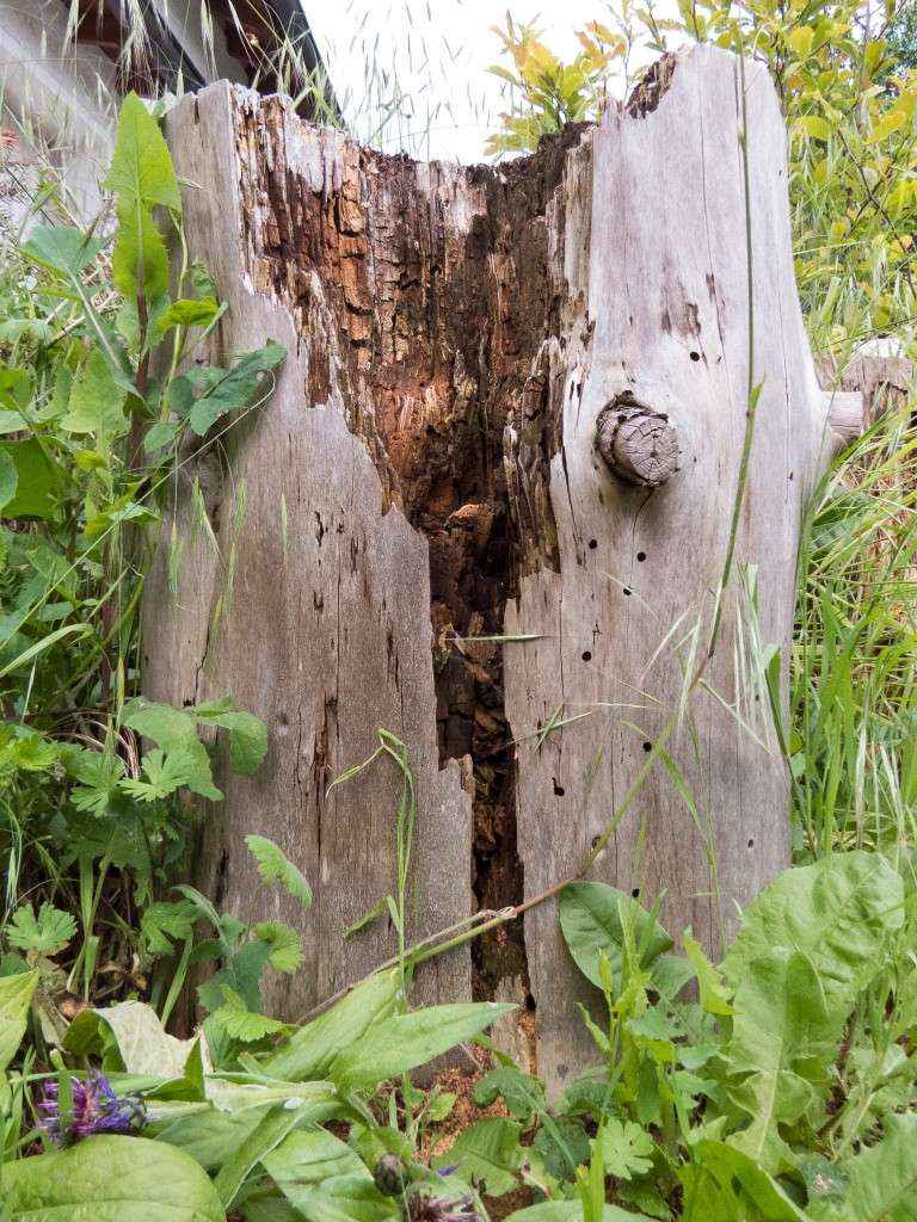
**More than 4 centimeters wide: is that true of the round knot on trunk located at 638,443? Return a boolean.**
true

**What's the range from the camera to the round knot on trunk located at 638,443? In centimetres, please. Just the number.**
69.3

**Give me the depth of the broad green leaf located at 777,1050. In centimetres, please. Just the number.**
60.0

